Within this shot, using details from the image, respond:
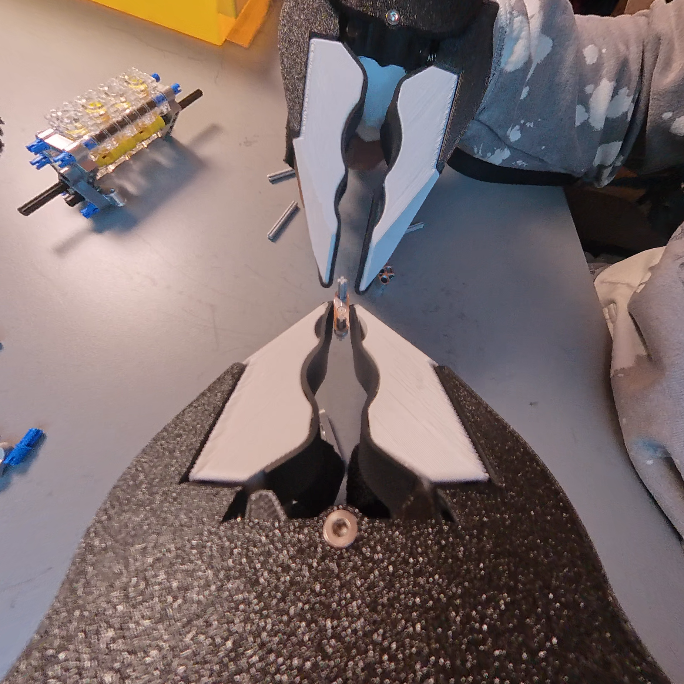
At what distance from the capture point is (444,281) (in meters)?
0.23

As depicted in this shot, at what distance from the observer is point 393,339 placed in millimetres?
109

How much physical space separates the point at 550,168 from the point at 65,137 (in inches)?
14.80

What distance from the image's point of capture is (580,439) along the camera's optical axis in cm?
20.2

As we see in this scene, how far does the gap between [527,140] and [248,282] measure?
26.4cm

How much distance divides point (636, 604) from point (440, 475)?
0.21 meters

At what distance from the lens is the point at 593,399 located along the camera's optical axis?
21.7cm

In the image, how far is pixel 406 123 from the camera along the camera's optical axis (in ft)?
0.43

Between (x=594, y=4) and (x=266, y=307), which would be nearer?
(x=266, y=307)

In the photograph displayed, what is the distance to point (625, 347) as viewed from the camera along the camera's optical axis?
0.22m

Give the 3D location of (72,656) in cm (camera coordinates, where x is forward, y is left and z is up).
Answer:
(4.0, 3.6, -4.2)

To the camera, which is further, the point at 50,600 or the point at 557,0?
the point at 557,0

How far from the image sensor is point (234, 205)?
0.705 feet

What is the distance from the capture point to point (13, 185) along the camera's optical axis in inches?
7.24

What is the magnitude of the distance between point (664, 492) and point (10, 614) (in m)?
0.33

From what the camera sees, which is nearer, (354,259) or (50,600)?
(50,600)

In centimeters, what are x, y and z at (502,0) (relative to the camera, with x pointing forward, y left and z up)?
(19.6, -10.7, 22.9)

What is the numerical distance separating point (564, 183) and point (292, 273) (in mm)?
311

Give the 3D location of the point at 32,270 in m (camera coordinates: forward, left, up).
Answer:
(0.168, 0.173, 0.040)

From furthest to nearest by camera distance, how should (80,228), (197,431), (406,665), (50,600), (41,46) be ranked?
1. (41,46)
2. (80,228)
3. (50,600)
4. (197,431)
5. (406,665)

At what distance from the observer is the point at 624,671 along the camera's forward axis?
0.04 meters

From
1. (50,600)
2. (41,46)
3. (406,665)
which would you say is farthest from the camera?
(41,46)

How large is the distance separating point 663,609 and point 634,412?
110 mm
